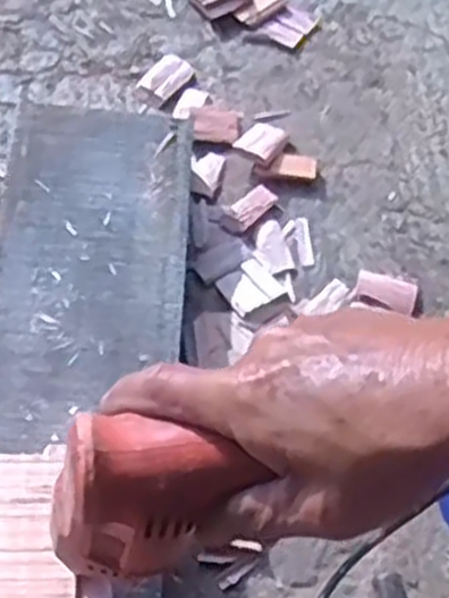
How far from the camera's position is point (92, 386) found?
65.5cm

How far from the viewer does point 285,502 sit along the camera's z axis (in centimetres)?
35.2

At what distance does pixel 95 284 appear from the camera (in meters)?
0.694

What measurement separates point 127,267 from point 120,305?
0.034 meters

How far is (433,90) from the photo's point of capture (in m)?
0.888

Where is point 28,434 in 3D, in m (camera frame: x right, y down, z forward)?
(-0.139, 0.096, 0.636)

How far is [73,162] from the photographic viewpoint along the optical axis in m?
0.737

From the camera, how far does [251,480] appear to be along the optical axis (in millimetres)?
361

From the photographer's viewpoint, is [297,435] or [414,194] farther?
[414,194]

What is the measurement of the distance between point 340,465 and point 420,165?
0.563m

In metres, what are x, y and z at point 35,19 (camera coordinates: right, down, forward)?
(-0.181, -0.266, 0.877)

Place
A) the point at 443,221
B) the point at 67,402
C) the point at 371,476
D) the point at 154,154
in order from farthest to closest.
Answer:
the point at 443,221, the point at 154,154, the point at 67,402, the point at 371,476

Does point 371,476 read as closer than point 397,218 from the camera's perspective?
Yes

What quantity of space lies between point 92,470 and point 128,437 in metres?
0.022

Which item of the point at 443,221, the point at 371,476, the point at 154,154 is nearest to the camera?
the point at 371,476

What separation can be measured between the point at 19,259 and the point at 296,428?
411mm

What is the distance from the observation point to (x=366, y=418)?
13.10 inches

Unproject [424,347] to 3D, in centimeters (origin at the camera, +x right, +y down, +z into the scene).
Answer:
(7.3, 1.8, 33.9)

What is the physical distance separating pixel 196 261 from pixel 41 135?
0.165 m

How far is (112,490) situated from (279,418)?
2.93 inches

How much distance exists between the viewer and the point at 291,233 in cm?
79.9

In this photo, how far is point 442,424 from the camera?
0.323m

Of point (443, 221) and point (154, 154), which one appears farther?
point (443, 221)
